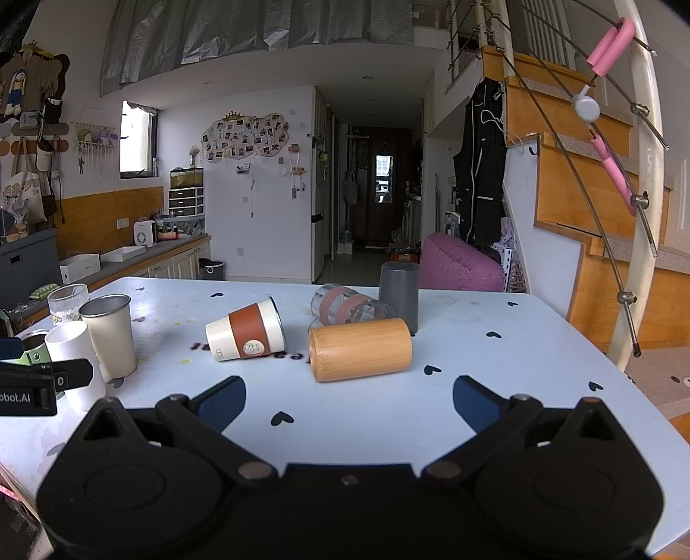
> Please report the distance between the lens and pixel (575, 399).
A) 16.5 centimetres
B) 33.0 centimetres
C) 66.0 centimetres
B) 33.0 centimetres
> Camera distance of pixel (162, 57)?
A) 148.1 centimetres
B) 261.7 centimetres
A) 148.1 centimetres
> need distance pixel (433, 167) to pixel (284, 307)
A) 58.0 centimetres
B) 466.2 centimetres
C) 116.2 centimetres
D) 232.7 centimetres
D) 232.7 centimetres
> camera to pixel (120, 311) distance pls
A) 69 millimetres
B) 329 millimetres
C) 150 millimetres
B) 329 millimetres
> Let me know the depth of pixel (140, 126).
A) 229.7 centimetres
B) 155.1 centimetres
A) 229.7 centimetres
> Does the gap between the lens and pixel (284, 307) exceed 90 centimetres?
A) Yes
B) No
B) No
